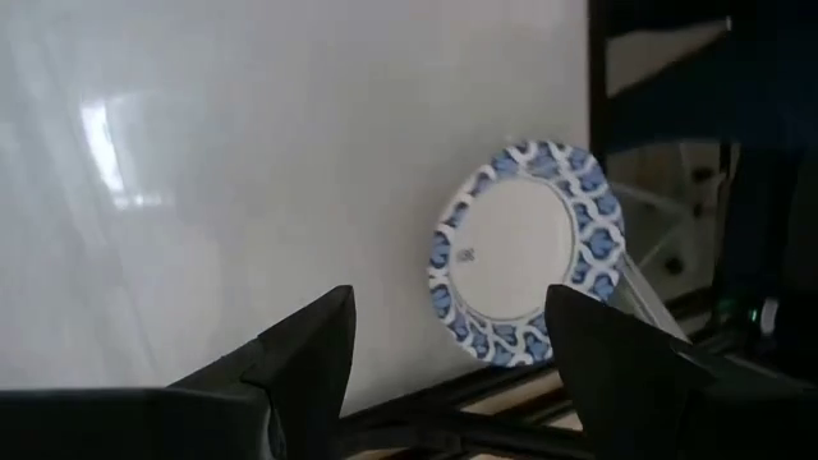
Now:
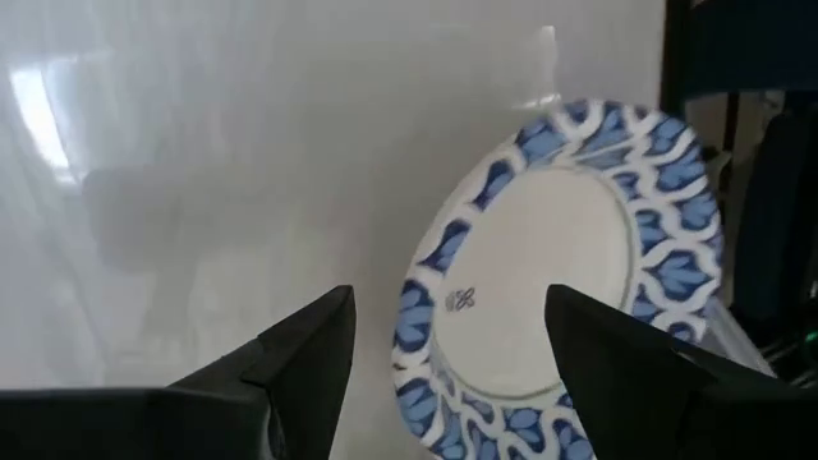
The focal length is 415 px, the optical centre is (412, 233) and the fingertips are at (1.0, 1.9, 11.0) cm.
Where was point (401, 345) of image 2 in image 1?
[433, 264]
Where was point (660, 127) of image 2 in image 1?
[572, 153]
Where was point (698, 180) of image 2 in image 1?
[602, 185]
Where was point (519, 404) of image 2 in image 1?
[502, 323]
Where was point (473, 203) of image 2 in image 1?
[469, 194]
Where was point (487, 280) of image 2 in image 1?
[483, 243]
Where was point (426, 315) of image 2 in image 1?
[447, 251]
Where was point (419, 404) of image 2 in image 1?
[442, 299]
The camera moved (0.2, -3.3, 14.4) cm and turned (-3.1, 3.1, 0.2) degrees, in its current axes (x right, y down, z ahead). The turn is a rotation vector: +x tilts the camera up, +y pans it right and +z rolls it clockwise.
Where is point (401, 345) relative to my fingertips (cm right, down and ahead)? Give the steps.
In image 1: (433, 264)
Lens distortion: small
Without the rotation = (433, 264) rotated by (3.1, -3.1, -0.2) degrees = (411, 241)
Disparity in y = 241 - 345 = -104 px
Pixels from centre = 241 - 233 = 8 px
Depth = (focal length * move down - pixels from centre * move ahead) / disparity = (415 * (-3.3) - 8 * 14.4) / (-104) = (-1369.5 - 115.2) / (-104) = -1484.7 / (-104) = 14.3 cm
Right of the camera = (x - centre x) * depth / focal length = (401 - 412) * 14.3 / 415 = -0.4 cm
Down from the camera = (y - centre y) * depth / focal length = (345 - 233) * 14.3 / 415 = 3.9 cm
From the fingertips = (right, down, depth) - fingertips = (-0.4, 3.9, 14.3) - (1.0, 1.9, 11.0) = (-1.4, 2.0, 3.3) cm
Between the fingers? no
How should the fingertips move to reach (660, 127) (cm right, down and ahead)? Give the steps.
In image 1: (572, 153)
Lens distortion: small
Without the rotation = (572, 153) rotated by (3.1, -3.1, -0.2) degrees = (548, 131)
Disparity in x = 548 - 660 = -112 px
Pixels from centre = 548 - 412 = 136 px
Depth = (focal length * move right - pixels from centre * move ahead) / disparity = (415 * 0.2 - 136 * 14.4) / (-112) = (83 - 1958.4) / (-112) = -1875.4 / (-112) = 16.7 cm
Right of the camera = (x - centre x) * depth / focal length = (660 - 412) * 16.7 / 415 = 10.0 cm
Down from the camera = (y - centre y) * depth / focal length = (127 - 233) * 16.7 / 415 = -4.3 cm
From the fingertips = (right, down, depth) - fingertips = (10.0, -4.3, 16.7) - (1.0, 1.9, 11.0) = (9.0, -6.2, 5.7) cm
Between the fingers? no
